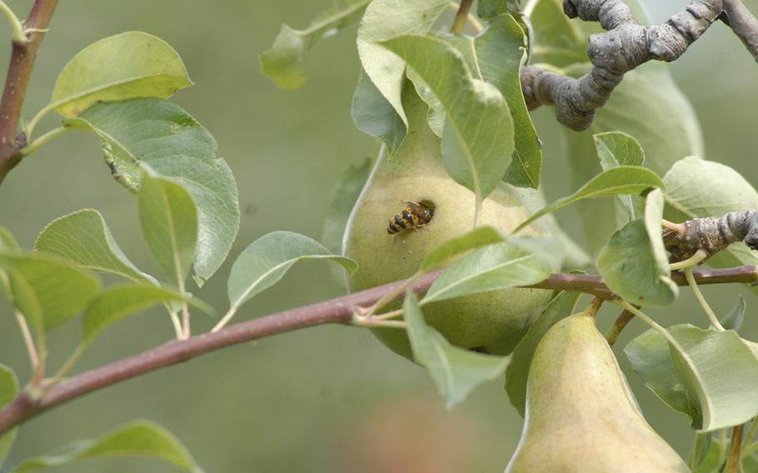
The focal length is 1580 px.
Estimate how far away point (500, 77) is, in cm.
50.9
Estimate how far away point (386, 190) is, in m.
0.526
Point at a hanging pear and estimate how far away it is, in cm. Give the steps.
Location: (433, 230)
Opposite edges: (403, 92), (498, 352)
Size in the image = sqrt((498 - 403)^2 + (352 - 92)^2) = 277 px
Actual size ≈ 9.1 cm
Distance = focal length * actual size / size in the image = 1580 * 9.1 / 277 = 51.9 cm
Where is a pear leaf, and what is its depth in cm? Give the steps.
Location: (172, 160)
Opposite edges: (112, 103), (234, 236)
Size in the image = sqrt((234 - 112)^2 + (236 - 103)^2) = 180 px
Actual size ≈ 5.8 cm
Distance = focal length * actual size / size in the image = 1580 * 5.8 / 180 = 50.9 cm
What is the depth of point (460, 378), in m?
0.384
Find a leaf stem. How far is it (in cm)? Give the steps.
Location: (28, 343)
Opposite edges: (17, 311), (39, 377)
Size in the image = sqrt((39 - 17)^2 + (377 - 311)^2) = 70 px
Actual size ≈ 1.9 cm
Distance = focal length * actual size / size in the image = 1580 * 1.9 / 70 = 42.9 cm
